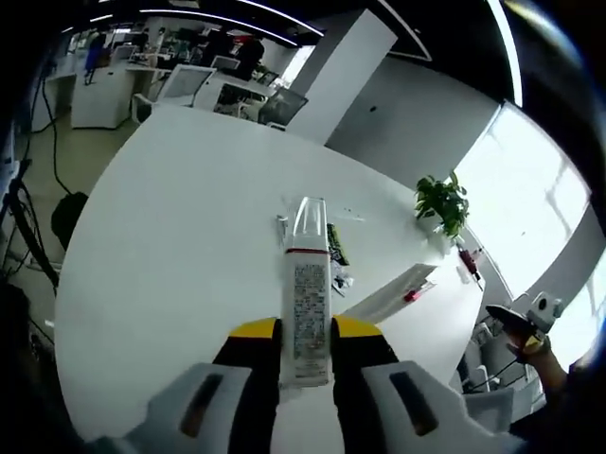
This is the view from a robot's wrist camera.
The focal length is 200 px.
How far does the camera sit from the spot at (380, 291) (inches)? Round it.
Estimated at 9in.

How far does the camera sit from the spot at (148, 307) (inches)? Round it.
Estimated at 7in.

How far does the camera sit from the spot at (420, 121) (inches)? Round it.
Estimated at 89in.

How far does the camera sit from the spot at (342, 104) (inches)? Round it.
Estimated at 98in.

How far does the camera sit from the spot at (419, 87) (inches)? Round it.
Estimated at 86in.

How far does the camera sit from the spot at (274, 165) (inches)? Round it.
Estimated at 24in.

